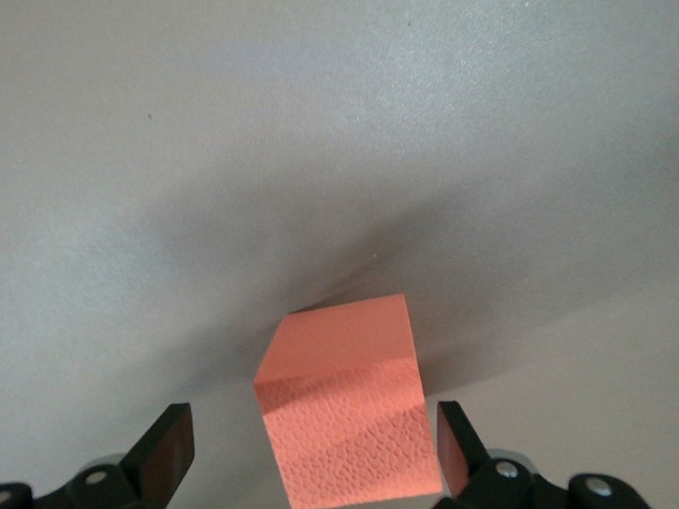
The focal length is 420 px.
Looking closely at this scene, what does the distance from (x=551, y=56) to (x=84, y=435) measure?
30.0 centimetres

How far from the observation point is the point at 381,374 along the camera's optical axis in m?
0.142

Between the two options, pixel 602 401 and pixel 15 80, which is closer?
pixel 15 80

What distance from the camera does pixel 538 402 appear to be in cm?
20.8

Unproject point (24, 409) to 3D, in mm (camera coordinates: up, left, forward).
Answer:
(-86, 175, 230)

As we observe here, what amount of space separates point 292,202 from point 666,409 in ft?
0.695

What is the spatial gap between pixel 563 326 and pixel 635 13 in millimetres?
134

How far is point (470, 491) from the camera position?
0.094 metres

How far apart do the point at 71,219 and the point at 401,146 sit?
0.159 meters

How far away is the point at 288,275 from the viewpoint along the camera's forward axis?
19.9 centimetres

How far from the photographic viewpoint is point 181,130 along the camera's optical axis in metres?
0.185

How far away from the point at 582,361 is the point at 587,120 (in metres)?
0.113

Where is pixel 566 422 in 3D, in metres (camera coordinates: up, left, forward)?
(-0.086, -0.117, 0.210)

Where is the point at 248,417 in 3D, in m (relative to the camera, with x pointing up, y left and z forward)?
(-0.087, 0.048, 0.222)

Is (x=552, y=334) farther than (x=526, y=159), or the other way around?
(x=552, y=334)

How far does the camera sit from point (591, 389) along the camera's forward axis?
205 millimetres

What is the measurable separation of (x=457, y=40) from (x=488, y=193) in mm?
65

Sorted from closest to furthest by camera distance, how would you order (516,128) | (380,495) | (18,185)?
(380,495) < (516,128) < (18,185)

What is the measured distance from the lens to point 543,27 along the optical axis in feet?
0.539

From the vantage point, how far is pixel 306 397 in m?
0.146

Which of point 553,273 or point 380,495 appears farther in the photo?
point 553,273

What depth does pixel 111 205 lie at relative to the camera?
19.6 cm

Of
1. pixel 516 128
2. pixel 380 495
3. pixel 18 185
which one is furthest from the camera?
pixel 18 185
